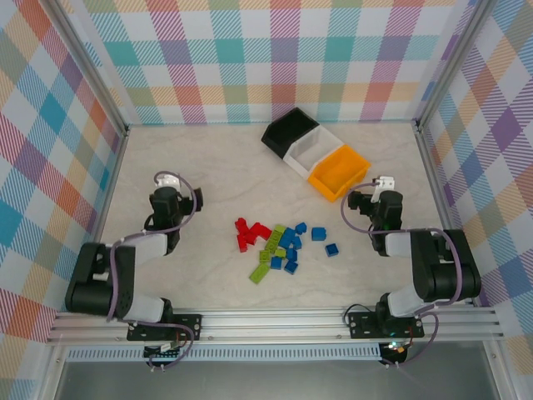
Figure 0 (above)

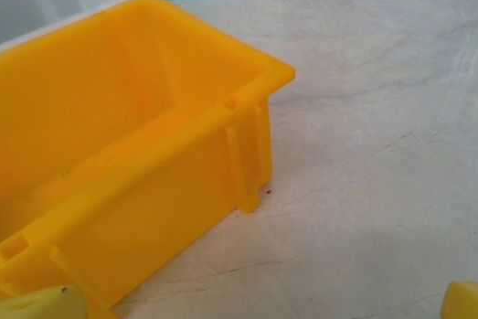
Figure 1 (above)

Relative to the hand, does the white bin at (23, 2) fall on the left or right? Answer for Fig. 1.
left

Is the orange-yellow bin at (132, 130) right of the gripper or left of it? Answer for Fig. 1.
left

